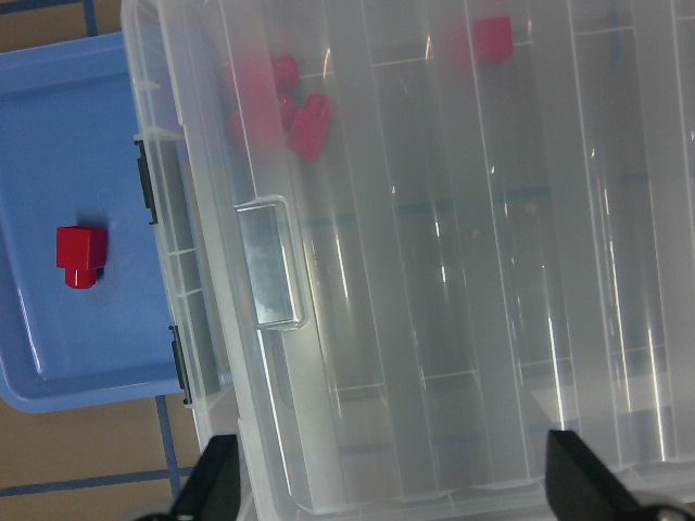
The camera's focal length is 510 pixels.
How long is the red block at its longest point?
5.9 centimetres
Give me the depth of the red block.
46.2 centimetres
